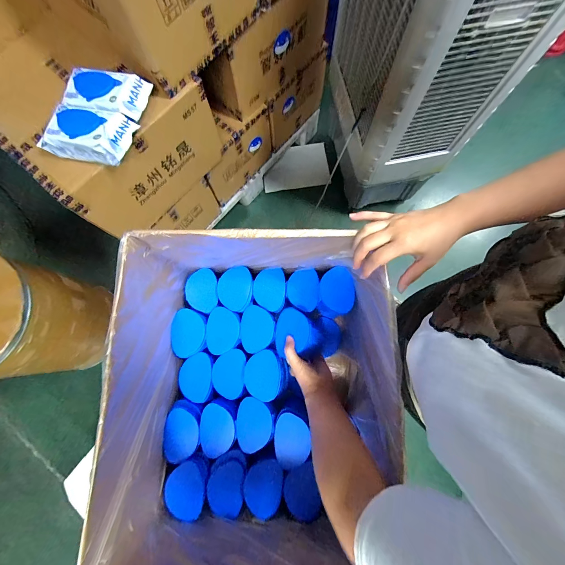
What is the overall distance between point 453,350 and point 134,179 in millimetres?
857

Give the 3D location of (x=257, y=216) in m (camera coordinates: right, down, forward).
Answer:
(-0.138, -0.366, 1.496)

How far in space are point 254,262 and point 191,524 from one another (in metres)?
0.487

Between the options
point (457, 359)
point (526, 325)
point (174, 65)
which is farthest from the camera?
point (174, 65)

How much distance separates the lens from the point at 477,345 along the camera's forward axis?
0.211 m

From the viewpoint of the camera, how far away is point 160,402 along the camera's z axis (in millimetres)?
507

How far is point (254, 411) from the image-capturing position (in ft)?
1.722

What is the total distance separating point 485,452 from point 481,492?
23 millimetres

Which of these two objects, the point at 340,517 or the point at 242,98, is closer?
the point at 340,517

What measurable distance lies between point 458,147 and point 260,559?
1.237m

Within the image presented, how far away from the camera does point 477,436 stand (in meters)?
0.183

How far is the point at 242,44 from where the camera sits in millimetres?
785

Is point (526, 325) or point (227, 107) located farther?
point (227, 107)

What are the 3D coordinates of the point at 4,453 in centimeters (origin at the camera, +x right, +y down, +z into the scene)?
(-121.1, 74.6, 117.8)

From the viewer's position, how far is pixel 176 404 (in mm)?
533

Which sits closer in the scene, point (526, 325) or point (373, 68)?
point (526, 325)

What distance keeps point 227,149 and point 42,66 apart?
0.565 meters

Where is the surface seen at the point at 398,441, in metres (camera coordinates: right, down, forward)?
(0.143, 0.196, 0.332)

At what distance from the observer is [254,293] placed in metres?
0.584

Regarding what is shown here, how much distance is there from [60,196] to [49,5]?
53.6 cm

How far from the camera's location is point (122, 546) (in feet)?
1.256

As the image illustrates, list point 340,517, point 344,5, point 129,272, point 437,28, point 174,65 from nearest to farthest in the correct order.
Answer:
point 340,517, point 129,272, point 437,28, point 174,65, point 344,5

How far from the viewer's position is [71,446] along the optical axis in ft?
3.902
